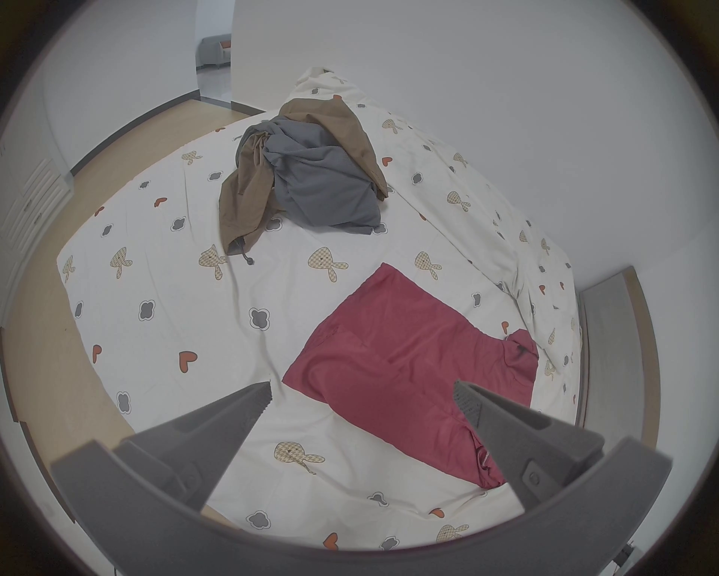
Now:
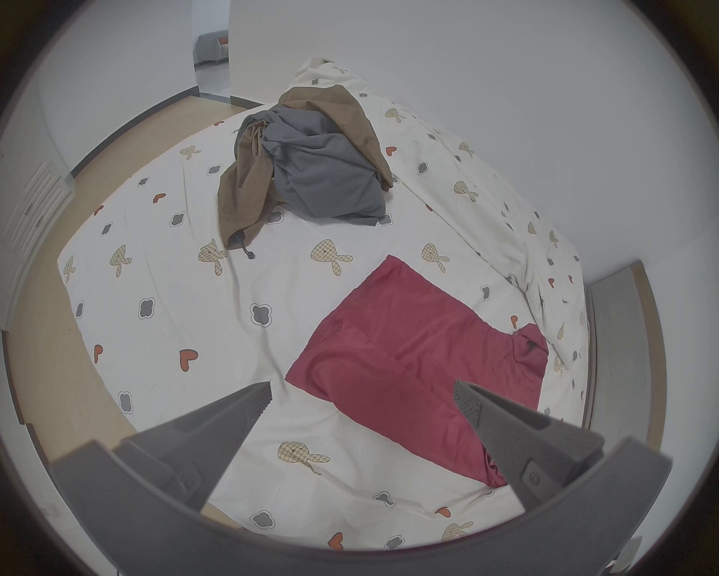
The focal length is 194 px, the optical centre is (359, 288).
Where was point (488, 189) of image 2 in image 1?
[480, 198]
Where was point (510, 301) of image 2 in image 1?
[501, 307]
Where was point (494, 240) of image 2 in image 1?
[485, 249]
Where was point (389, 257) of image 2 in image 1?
[383, 264]
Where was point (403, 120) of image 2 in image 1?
[400, 131]
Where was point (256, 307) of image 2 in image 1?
[255, 311]
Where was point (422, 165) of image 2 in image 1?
[417, 176]
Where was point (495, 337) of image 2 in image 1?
[486, 342]
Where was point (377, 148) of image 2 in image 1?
[373, 161]
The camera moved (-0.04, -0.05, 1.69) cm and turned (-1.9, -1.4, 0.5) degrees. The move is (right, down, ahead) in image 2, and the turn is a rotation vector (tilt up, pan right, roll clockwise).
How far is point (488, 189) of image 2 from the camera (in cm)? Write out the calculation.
Match in image 1: (480, 198)
Lens distortion: too large to triangulate
Estimated depth ≈ 61.4 cm
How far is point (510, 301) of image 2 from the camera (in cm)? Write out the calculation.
Match in image 1: (501, 307)
Lens distortion: too large to triangulate
Estimated depth ≈ 49.6 cm
